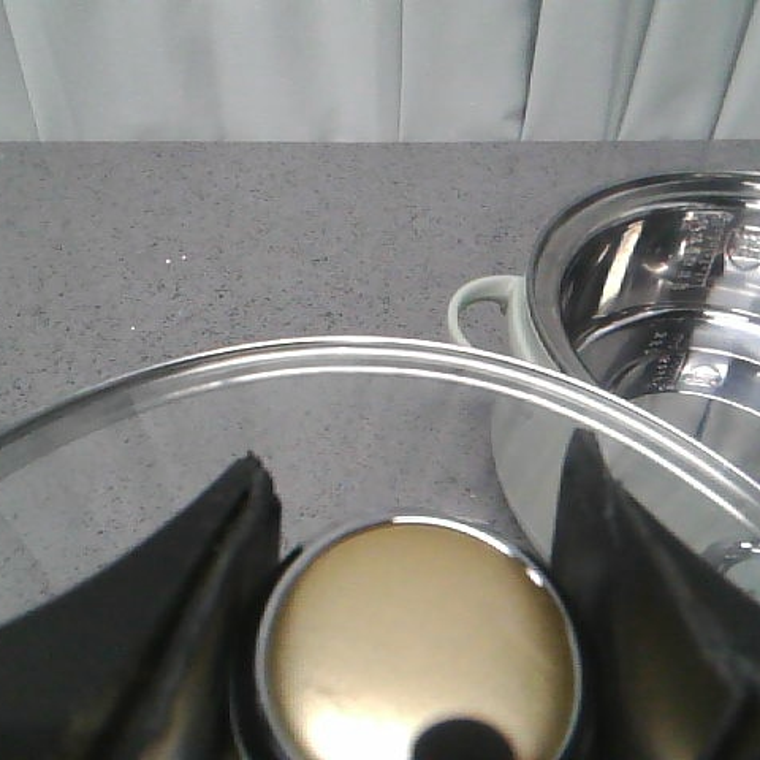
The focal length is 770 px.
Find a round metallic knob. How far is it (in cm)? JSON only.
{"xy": [417, 640], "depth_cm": 9.6}
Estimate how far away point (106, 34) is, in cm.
63.4
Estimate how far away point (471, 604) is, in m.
0.10
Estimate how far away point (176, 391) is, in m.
0.18
